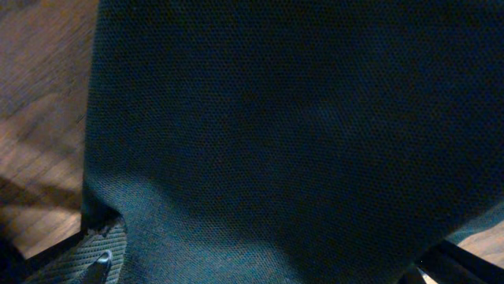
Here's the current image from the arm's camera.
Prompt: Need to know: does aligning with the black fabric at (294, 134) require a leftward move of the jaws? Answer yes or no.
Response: No.

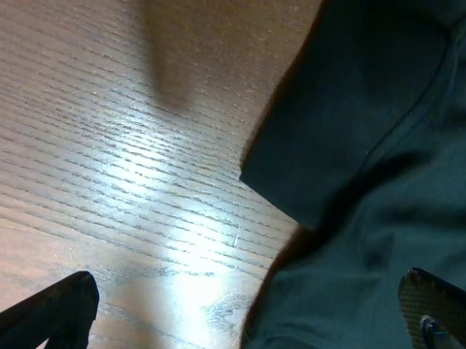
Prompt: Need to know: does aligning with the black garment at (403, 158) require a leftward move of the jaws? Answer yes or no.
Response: No.

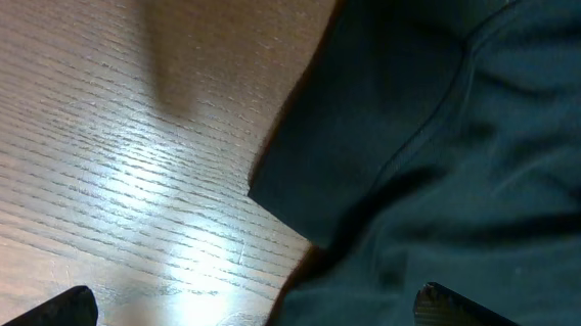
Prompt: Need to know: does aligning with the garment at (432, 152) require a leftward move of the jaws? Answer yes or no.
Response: No.

